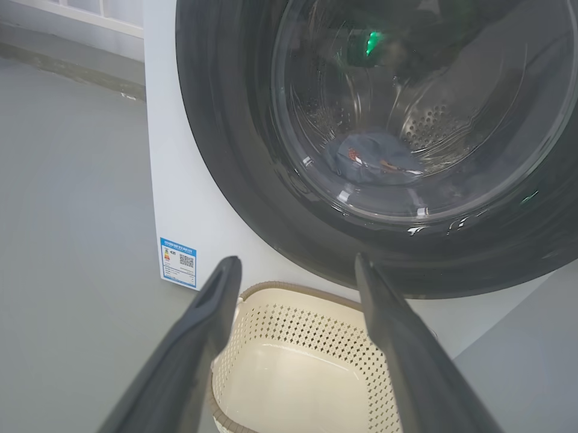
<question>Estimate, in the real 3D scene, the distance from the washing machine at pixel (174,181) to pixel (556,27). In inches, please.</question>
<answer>18.7 in</answer>
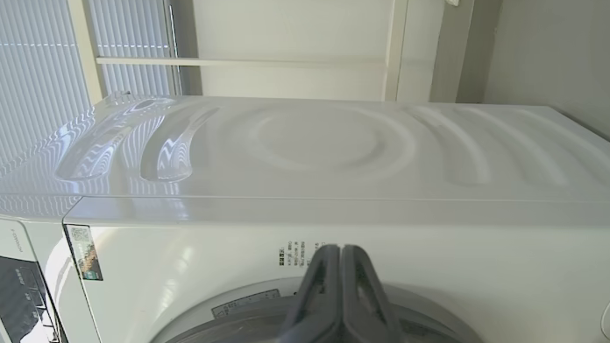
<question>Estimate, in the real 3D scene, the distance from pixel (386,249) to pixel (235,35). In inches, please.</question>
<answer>32.1 in</answer>
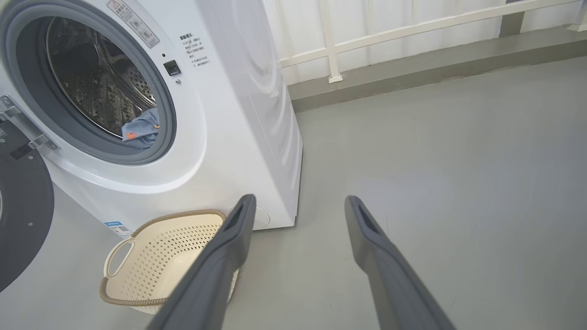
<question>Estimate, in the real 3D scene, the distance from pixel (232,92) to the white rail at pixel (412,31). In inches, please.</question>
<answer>40.1 in</answer>
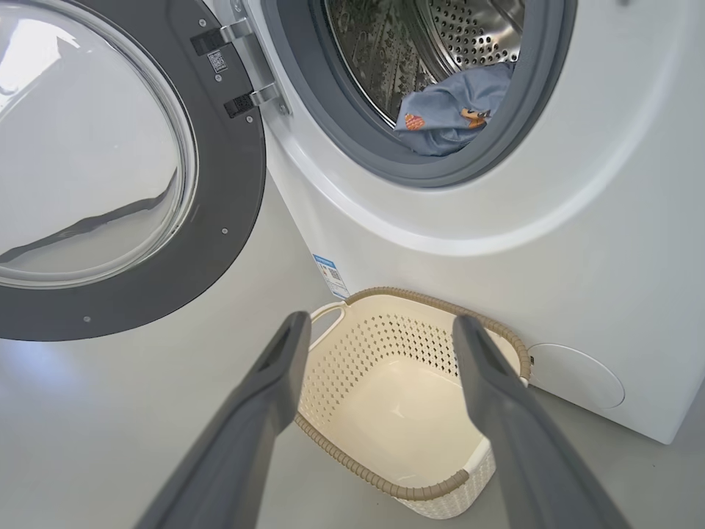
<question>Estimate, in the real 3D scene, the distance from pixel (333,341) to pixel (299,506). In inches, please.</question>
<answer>8.4 in</answer>
